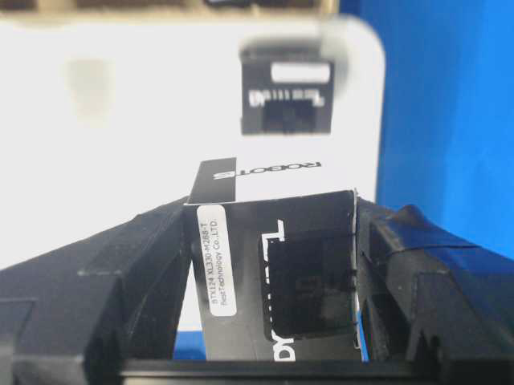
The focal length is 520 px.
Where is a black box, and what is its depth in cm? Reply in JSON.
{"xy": [274, 250], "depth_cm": 14.4}
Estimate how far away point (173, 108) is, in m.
0.367
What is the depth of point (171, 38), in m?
0.333
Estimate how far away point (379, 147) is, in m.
0.382
